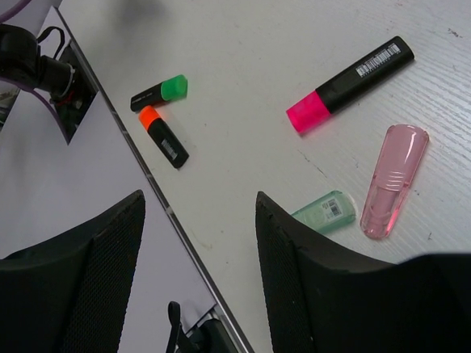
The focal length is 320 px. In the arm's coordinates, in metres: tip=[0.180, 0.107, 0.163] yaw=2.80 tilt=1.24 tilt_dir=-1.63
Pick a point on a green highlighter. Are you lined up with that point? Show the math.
Green highlighter: pixel (331, 212)
Going straight down, the gripper lands at: (314, 219)
Offset right in the picture ≈ 0.014 m
Offset up in the picture ≈ 0.005 m
Picture right, in the arm's axes = (cos(yaw), sin(yaw)) = (cos(2.80), sin(2.80)) = (-0.942, 0.335)
Picture up, in the arm's axes = (-sin(yaw), cos(yaw)) = (-0.335, -0.942)
Move = offset right · picture right + offset up · picture up = 0.014 · (-0.942, 0.335) + 0.005 · (-0.335, -0.942) = (-0.015, 0.000) m
New position = tip + move = (0.180, 0.107) + (-0.015, 0.000) = (0.165, 0.107) m
Length of the move = √((-0.015)² + 0.000²) = 0.015 m
Lined up (within 0.02 m)? 0.015 < 0.02, so yes
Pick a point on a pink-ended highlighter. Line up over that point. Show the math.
Pink-ended highlighter: pixel (405, 143)
Going straight down, the gripper lands at: (314, 219)
Offset right in the picture ≈ 0.071 m
Offset up in the picture ≈ 0.050 m
Picture right, in the arm's axes = (cos(yaw), sin(yaw)) = (cos(2.80), sin(2.80)) = (-0.942, 0.335)
Picture up, in the arm's axes = (-sin(yaw), cos(yaw)) = (-0.335, -0.942)
Move = offset right · picture right + offset up · picture up = 0.071 · (-0.942, 0.335) + 0.050 · (-0.335, -0.942) = (-0.084, -0.023) m
New position = tip + move = (0.180, 0.107) + (-0.084, -0.023) = (0.096, 0.084) m
Length of the move = √((-0.084)² + (-0.023)²) = 0.087 m
Lined up to begin with (within 0.02 m)? 0.087 ≥ 0.02, so no
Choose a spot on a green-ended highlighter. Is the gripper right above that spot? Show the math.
Green-ended highlighter: pixel (172, 90)
Going straight down, the gripper lands at: (314, 219)
Offset right in the picture ≈ -0.169 m
Offset up in the picture ≈ 0.169 m
Picture right, in the arm's axes = (cos(yaw), sin(yaw)) = (cos(2.80), sin(2.80)) = (-0.942, 0.335)
Picture up, in the arm's axes = (-sin(yaw), cos(yaw)) = (-0.335, -0.942)
Move = offset right · picture right + offset up · picture up = -0.169 · (-0.942, 0.335) + 0.169 · (-0.335, -0.942) = (0.103, -0.216) m
New position = tip + move = (0.180, 0.107) + (0.103, -0.216) = (0.283, -0.109) m
Length of the move = √(0.103² + (-0.216)²) = 0.239 m
Lined up (within 0.02 m)? 0.239 ≥ 0.02, so no
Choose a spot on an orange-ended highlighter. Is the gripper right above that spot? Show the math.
Orange-ended highlighter: pixel (153, 124)
Going straight down, the gripper lands at: (314, 219)
Offset right in the picture ≈ -0.200 m
Offset up in the picture ≈ 0.130 m
Picture right, in the arm's axes = (cos(yaw), sin(yaw)) = (cos(2.80), sin(2.80)) = (-0.942, 0.335)
Picture up, in the arm's axes = (-sin(yaw), cos(yaw)) = (-0.335, -0.942)
Move = offset right · picture right + offset up · picture up = -0.200 · (-0.942, 0.335) + 0.130 · (-0.335, -0.942) = (0.145, -0.189) m
New position = tip + move = (0.180, 0.107) + (0.145, -0.189) = (0.325, -0.082) m
Length of the move = √(0.145² + (-0.189)²) = 0.238 m
Lined up (within 0.02 m)? 0.238 ≥ 0.02, so no
